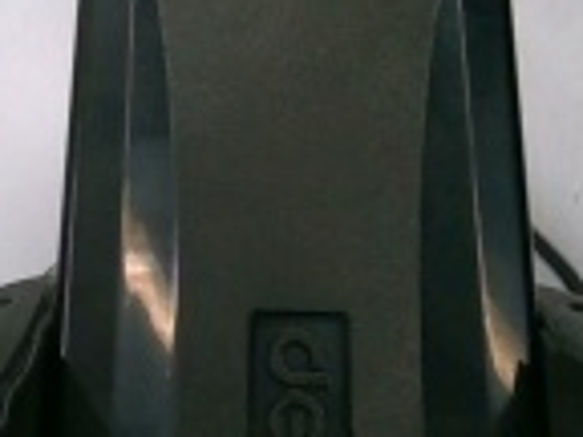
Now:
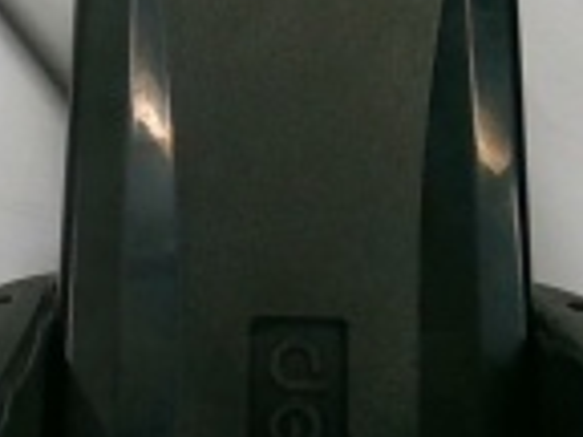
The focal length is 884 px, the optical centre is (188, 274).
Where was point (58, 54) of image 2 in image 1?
hidden
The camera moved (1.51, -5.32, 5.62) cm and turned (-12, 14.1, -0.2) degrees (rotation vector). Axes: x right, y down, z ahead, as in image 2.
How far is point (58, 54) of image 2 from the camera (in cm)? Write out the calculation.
Match in image 1: hidden, so can't triangulate
Depth ~ 12.6 cm
